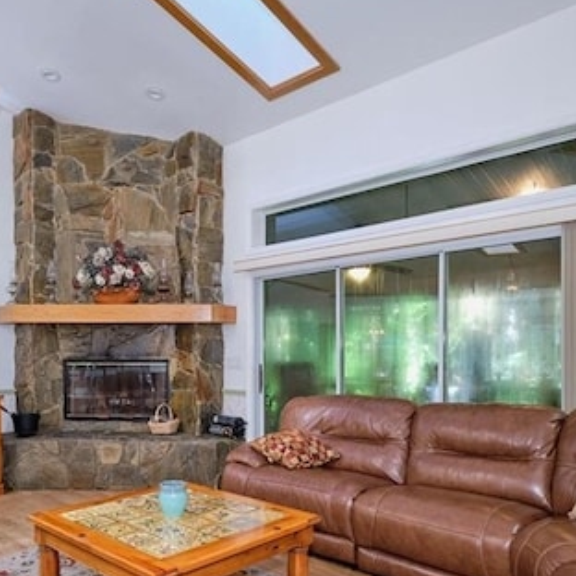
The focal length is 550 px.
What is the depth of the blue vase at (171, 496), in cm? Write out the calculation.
Edge pixels: (173, 479), (173, 518)
Real size ≈ 17.2 cm
Size in the image = 518 - 479 = 39 px
Distance = focal length * real size / size in the image = 550 * 17.2 / 39 = 242.6 cm
